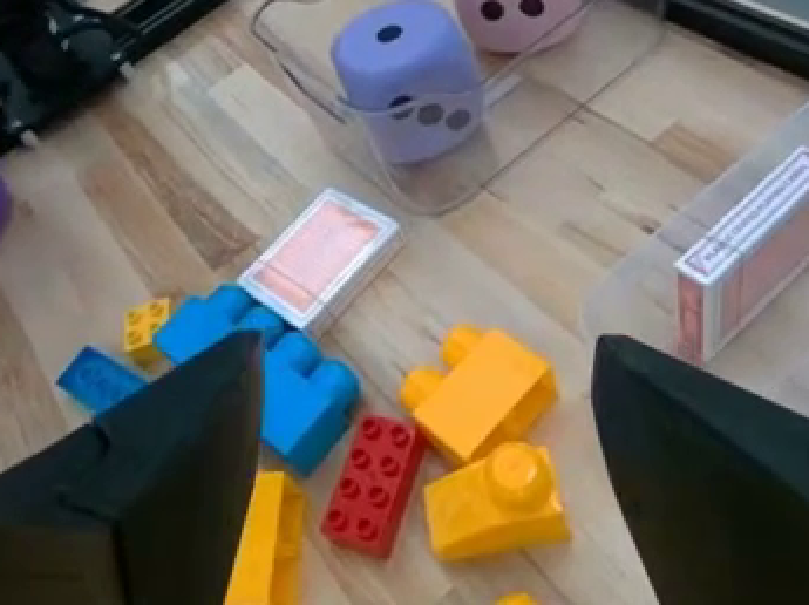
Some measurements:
Tell me how long the red block near (371, 495) is, end to end.
1: 108 mm 2: 63 mm
2

Grasp planning: width of the yellow studded block near (495, 512)?
1: 94 mm 2: 64 mm 3: 44 mm
3

How far into the scene is the yellow studded block near (495, 512), counting from the camera?
1: 227 mm 2: 154 mm 3: 336 mm 4: 497 mm
3

